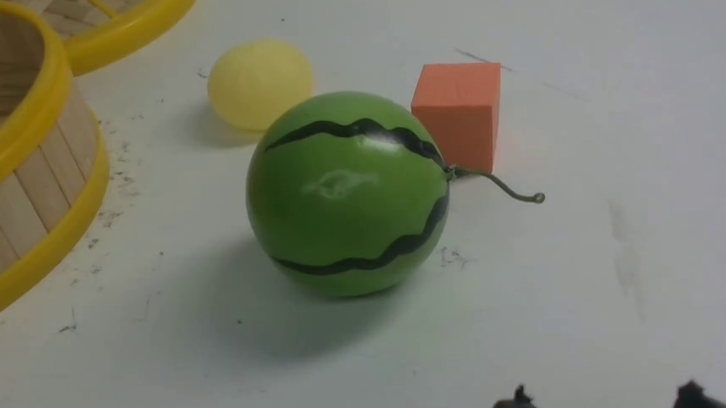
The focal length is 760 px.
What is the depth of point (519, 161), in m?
0.348
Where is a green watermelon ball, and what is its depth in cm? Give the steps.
Pixel: (347, 171)
Edges: (280, 117), (414, 269)
Size in pixels = sqrt((414 - 280)**2 + (269 - 117)**2) = 203 px
Actual size ~ 7.3 cm
Depth = focal length * actual size / size in pixels = 760 * 7.3 / 203 = 27.3 cm
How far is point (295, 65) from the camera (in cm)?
38.9
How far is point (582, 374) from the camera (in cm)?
26.0
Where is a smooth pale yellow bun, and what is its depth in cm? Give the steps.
Pixel: (261, 80)
Edges: (216, 111), (299, 51)
Size in pixels = sqrt((299 - 216)**2 + (111 - 51)**2) = 102 px
Actual size ~ 5.3 cm
Depth = focal length * actual size / size in pixels = 760 * 5.3 / 102 = 39.5 cm
